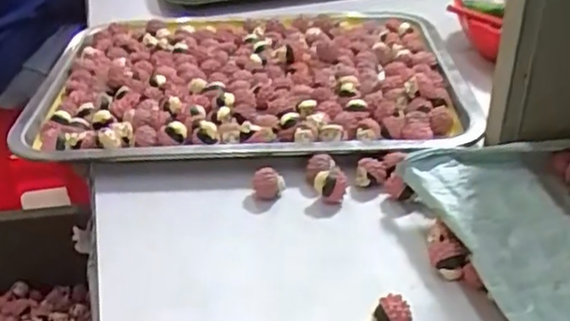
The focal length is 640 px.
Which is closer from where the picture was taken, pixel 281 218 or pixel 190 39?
pixel 281 218

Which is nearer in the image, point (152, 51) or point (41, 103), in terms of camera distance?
point (41, 103)

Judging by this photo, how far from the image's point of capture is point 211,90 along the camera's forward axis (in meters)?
0.524

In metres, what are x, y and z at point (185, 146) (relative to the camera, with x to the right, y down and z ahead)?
(-0.072, -0.010, 0.460)

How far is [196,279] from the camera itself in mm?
387

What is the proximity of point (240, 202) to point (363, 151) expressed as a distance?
0.095 meters

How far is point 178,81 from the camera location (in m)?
0.549

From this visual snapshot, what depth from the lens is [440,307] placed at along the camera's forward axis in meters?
0.344

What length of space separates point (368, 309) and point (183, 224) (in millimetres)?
147

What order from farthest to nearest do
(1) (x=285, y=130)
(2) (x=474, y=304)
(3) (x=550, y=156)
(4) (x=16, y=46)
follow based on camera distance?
(4) (x=16, y=46), (1) (x=285, y=130), (3) (x=550, y=156), (2) (x=474, y=304)

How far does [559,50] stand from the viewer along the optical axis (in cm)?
40.7

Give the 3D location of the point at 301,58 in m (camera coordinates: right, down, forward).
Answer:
(0.014, -0.091, 0.566)

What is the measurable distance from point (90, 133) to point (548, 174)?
0.321m

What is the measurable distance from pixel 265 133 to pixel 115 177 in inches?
4.51

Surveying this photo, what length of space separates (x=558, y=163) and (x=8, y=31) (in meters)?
0.908

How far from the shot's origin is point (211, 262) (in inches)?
15.55

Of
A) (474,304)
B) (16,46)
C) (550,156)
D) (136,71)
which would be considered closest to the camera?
(474,304)

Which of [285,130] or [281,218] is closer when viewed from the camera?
[281,218]

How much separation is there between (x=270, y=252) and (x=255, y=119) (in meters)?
0.131

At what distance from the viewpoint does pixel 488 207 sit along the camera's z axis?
14.54 inches

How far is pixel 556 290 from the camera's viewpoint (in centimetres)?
32.5

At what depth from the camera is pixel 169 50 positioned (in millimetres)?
608

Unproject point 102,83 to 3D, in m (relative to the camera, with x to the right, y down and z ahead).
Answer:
(-0.159, -0.067, 0.552)
